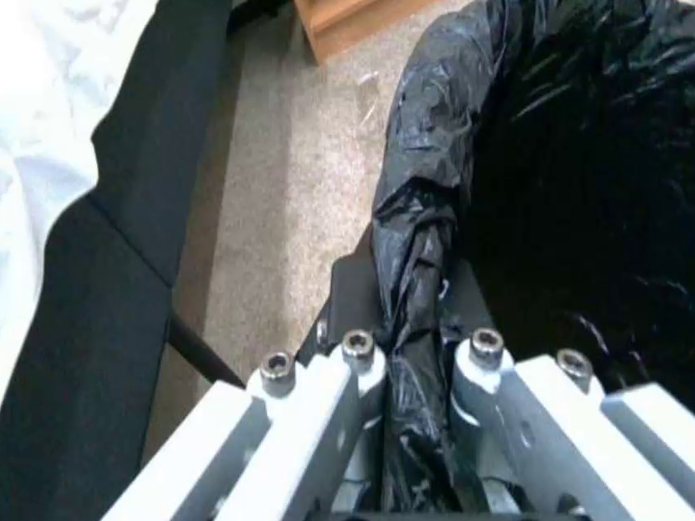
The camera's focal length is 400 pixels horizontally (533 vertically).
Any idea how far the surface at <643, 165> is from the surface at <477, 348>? 15.0 centimeters
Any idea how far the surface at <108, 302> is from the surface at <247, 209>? 46.1 centimeters
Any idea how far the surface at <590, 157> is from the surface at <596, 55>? 3.8 centimeters
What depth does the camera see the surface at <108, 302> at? 33.4 centimeters
